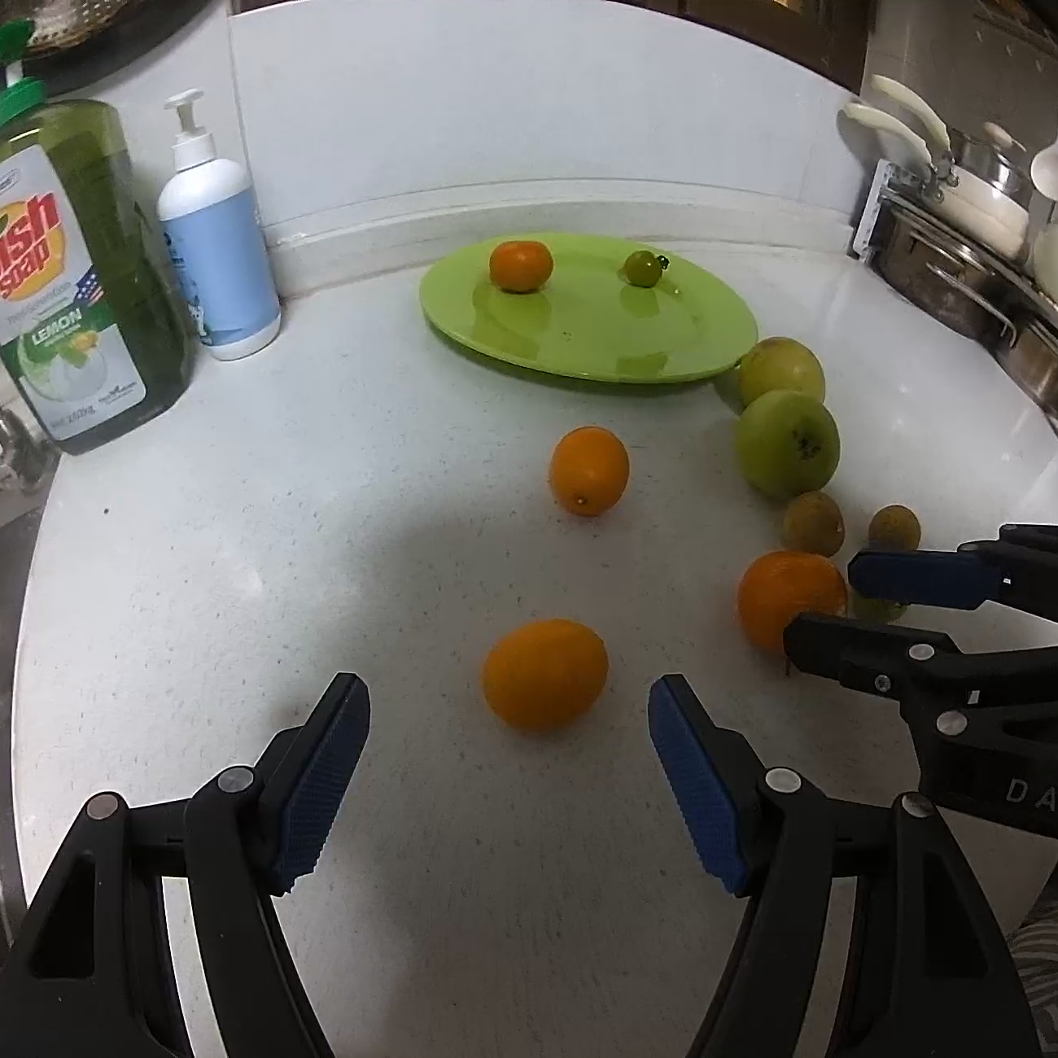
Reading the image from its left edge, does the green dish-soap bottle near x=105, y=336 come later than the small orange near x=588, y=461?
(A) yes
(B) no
(B)
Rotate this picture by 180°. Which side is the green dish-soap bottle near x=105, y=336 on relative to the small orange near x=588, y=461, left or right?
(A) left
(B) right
(B)
